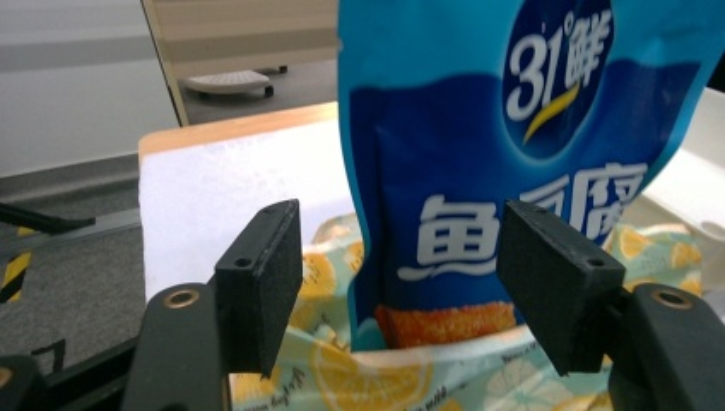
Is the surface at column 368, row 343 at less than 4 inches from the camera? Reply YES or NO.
NO
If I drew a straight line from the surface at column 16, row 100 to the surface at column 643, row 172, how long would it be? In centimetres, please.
Somewhere around 157.7 centimetres.
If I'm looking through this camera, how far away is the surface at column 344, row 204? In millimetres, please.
About 385 millimetres from the camera.
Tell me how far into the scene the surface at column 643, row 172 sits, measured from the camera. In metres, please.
The surface at column 643, row 172 sits about 0.176 metres away.
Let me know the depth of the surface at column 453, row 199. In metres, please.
It's about 0.143 metres away.
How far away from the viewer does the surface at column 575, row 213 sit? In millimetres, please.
Roughly 176 millimetres.
